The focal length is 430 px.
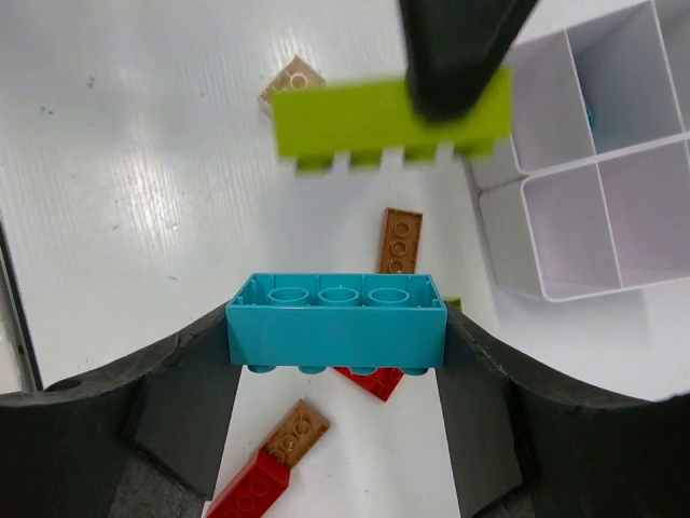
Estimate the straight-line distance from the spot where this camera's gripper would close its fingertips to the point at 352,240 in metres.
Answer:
0.212

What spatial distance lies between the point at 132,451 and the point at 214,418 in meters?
0.042

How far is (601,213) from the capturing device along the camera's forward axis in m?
0.299

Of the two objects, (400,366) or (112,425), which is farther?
(400,366)

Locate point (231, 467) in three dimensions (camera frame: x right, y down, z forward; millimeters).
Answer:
(-98, 169, 338)

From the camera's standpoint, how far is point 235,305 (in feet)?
0.400

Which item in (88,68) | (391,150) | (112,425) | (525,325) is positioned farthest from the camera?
(525,325)

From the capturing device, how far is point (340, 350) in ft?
0.406

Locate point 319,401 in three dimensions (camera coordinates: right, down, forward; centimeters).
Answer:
(-2.8, 12.0, 35.1)

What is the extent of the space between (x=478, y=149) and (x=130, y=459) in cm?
10.7

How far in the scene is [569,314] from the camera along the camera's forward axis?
39.1 centimetres

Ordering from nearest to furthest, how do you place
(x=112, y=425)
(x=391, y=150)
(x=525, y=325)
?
(x=112, y=425)
(x=391, y=150)
(x=525, y=325)

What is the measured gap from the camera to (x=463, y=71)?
0.100 metres

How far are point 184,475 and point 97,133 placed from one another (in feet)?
1.043

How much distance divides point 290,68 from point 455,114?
10.39 inches

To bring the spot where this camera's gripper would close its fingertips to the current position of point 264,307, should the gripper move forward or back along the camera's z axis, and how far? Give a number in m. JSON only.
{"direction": "back", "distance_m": 0.029}

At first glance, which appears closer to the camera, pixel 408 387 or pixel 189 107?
pixel 189 107

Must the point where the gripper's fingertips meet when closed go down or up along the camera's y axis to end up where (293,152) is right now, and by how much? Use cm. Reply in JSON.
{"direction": "up", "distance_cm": 4.6}

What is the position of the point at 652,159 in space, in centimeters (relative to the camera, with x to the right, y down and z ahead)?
(21.7, -7.1, 30.4)

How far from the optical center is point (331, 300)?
130 millimetres

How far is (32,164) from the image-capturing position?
31.9 centimetres

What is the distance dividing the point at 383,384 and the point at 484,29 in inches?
11.40

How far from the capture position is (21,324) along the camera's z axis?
0.316 meters

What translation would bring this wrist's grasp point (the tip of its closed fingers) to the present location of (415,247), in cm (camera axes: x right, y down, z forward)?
(5.8, -2.6, 21.0)

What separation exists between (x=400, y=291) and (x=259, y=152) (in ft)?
0.804

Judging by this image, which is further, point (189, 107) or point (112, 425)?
point (189, 107)

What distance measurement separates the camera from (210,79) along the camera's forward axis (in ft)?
1.121
